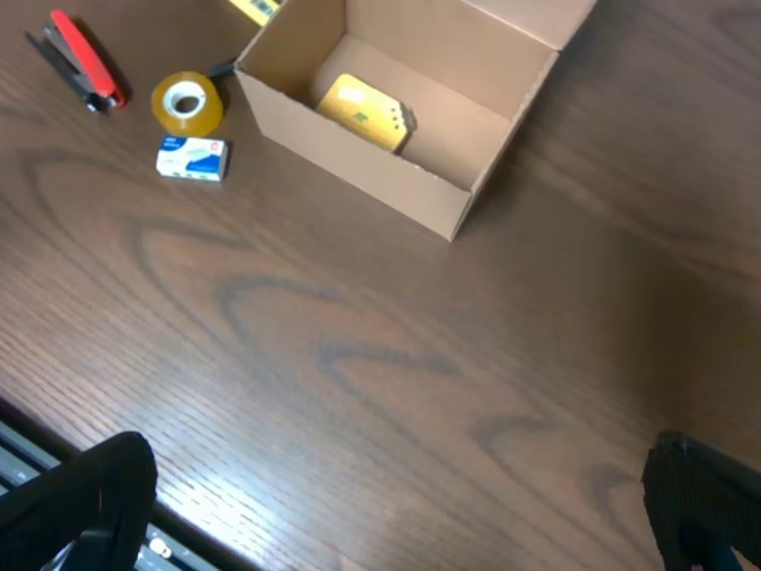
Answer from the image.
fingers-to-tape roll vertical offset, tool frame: 2.8 centimeters up
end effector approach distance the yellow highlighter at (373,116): 38.9 centimeters
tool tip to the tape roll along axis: 39.7 centimeters
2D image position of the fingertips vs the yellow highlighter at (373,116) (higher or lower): Lower
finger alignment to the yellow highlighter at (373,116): 1.9 centimeters to the left / 1.8 centimeters up
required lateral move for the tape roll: Left
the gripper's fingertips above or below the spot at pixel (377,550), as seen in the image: Above
